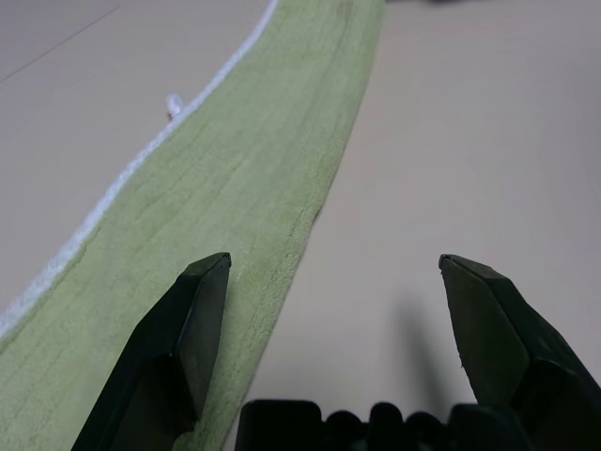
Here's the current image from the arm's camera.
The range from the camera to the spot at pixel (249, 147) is 0.236 meters.
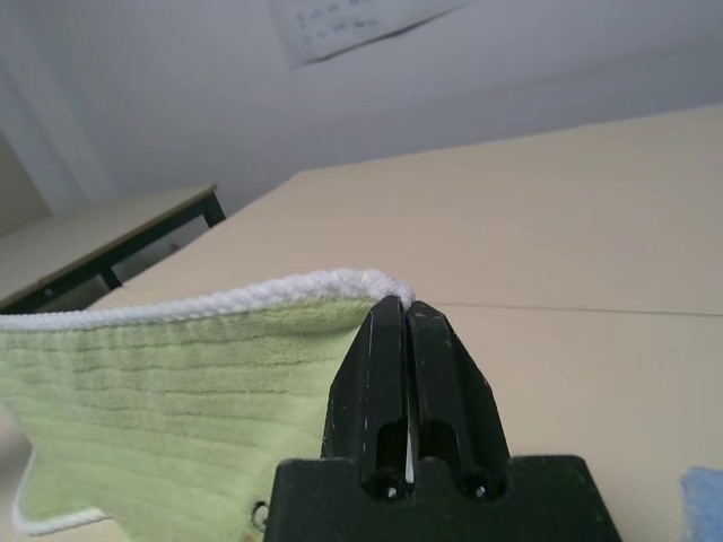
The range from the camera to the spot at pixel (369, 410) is 0.080 meters.
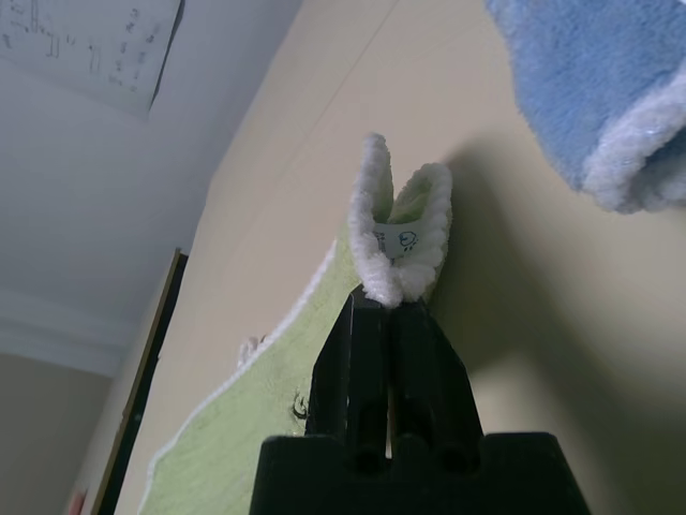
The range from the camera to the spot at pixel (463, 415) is 0.077 meters.
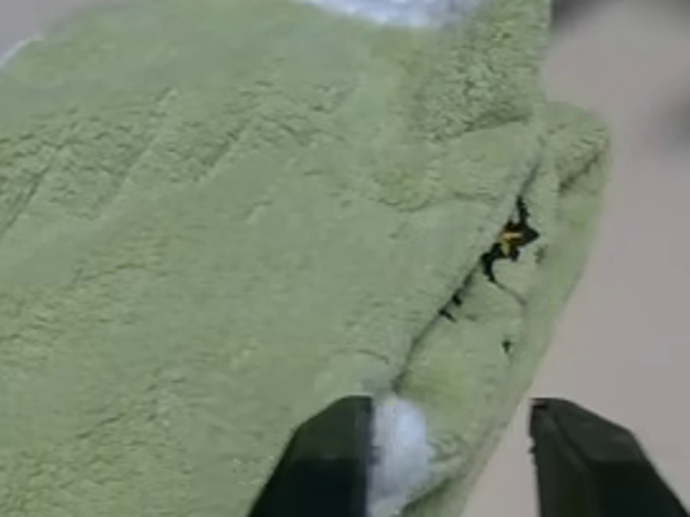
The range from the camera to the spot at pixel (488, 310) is 0.206 meters.
